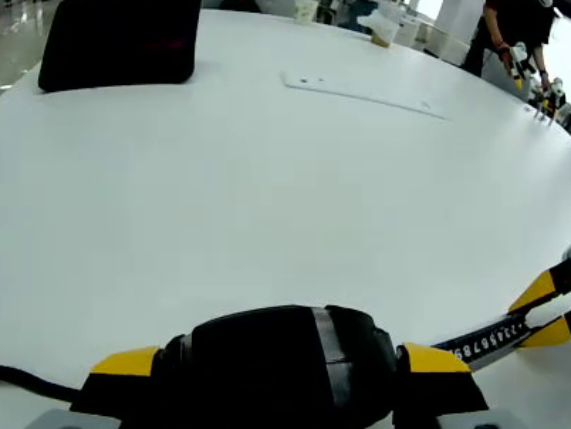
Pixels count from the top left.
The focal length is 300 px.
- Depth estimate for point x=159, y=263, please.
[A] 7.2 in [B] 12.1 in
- A
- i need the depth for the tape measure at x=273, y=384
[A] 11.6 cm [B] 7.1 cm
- B
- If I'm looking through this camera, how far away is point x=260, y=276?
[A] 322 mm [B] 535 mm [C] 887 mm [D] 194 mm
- D
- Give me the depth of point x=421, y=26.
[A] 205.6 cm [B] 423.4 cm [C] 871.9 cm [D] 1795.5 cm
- B
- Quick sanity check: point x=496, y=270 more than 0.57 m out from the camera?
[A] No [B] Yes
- A
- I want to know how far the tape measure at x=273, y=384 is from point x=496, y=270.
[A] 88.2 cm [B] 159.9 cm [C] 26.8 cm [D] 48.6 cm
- C
